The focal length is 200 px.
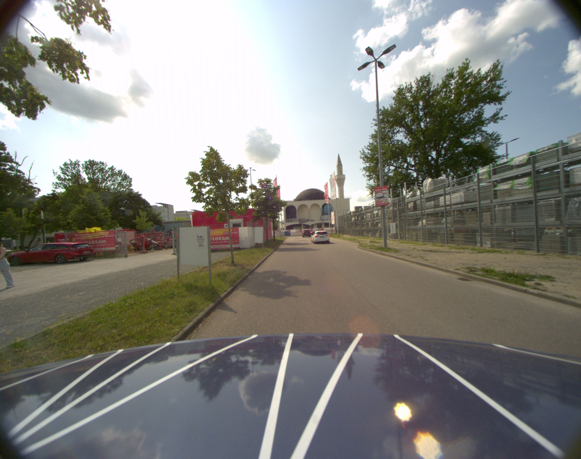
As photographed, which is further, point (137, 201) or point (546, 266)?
point (137, 201)

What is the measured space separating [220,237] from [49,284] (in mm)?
9877

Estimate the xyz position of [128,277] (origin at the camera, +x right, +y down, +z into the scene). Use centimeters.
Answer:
(-671, 188, 840)

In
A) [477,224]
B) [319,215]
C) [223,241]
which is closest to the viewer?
[477,224]

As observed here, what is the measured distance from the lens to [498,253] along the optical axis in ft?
31.0

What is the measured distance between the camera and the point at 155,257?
1644 centimetres

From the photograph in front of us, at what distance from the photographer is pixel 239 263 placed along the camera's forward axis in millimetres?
9937

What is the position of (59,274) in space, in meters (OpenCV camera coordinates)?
(-11.79, 2.17, 10.36)

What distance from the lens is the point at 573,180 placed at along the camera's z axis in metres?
7.78

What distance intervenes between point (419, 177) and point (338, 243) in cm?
1444

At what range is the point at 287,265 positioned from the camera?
9.69 m

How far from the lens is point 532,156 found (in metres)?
9.07

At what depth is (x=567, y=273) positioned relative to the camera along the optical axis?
5.74m

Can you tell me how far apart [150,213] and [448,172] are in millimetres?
55810

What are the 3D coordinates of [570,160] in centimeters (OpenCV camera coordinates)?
(1045, -267, 764)

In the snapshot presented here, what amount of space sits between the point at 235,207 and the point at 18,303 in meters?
6.69

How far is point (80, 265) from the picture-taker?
526 inches

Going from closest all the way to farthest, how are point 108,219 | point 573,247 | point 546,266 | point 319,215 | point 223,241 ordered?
point 546,266 → point 573,247 → point 223,241 → point 108,219 → point 319,215

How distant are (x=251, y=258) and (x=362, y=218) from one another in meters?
24.7

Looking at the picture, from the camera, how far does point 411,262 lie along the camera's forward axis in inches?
346

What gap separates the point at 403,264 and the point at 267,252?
29.1ft

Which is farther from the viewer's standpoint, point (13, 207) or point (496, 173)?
point (13, 207)

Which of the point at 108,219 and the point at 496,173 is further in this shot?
the point at 108,219
